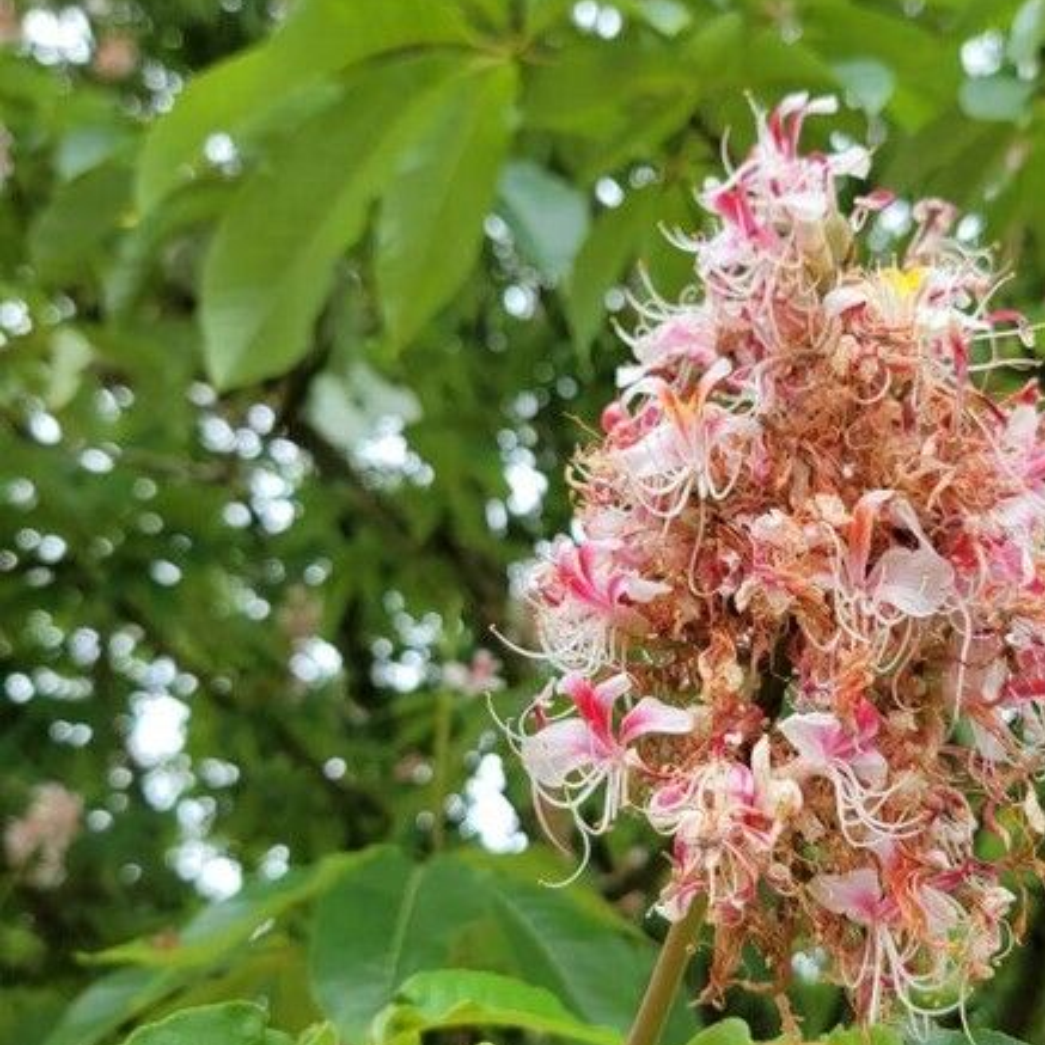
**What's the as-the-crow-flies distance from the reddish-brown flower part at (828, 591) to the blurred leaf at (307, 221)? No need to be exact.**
That's roughly 16 inches.

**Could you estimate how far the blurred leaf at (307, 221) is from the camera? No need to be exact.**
36 inches from the camera.

